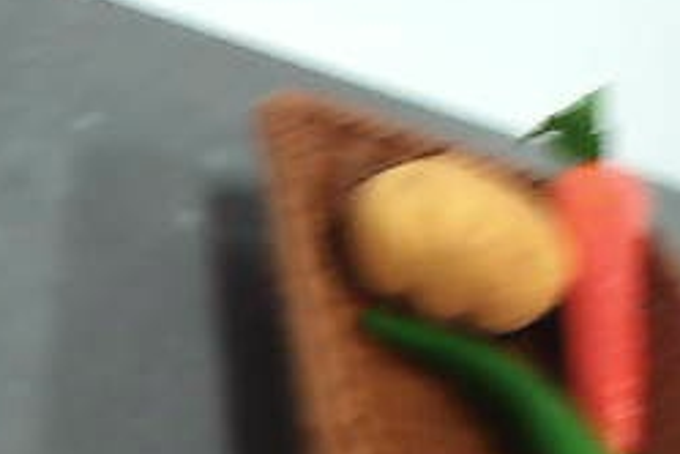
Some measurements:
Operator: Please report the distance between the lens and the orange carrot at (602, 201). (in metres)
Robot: around 0.517 m
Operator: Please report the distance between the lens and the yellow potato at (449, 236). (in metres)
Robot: around 0.476 m
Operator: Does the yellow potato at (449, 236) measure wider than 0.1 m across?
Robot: no
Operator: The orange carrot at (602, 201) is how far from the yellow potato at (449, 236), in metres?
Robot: around 0.082 m
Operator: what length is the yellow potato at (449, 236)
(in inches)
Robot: around 3.6 in
